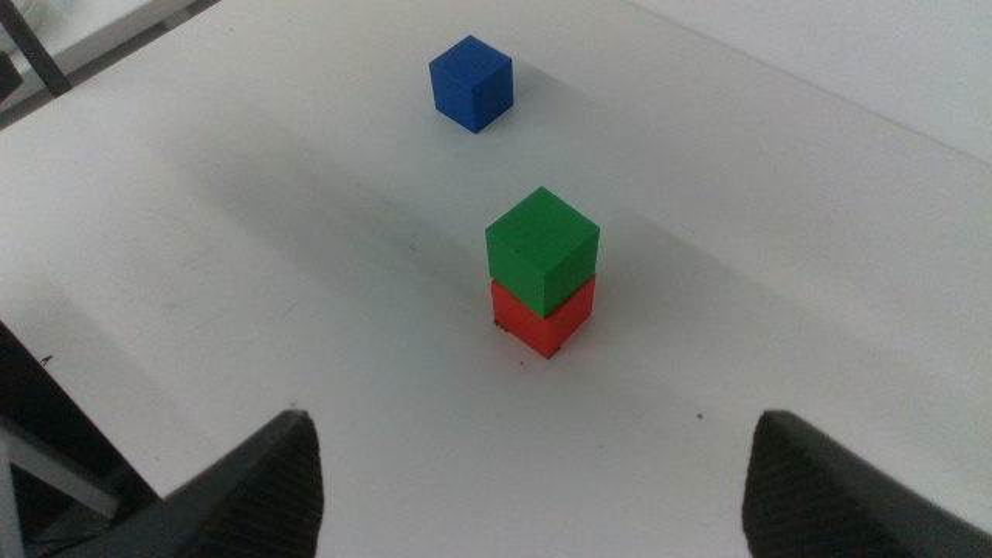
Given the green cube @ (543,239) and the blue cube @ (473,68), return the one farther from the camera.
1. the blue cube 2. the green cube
1. the blue cube
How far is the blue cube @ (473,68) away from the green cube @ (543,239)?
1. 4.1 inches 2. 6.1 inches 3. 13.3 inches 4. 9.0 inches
4. 9.0 inches
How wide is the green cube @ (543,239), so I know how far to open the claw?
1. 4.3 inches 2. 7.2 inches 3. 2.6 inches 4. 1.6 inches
3. 2.6 inches
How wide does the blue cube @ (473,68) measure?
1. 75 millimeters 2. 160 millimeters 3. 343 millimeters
1. 75 millimeters
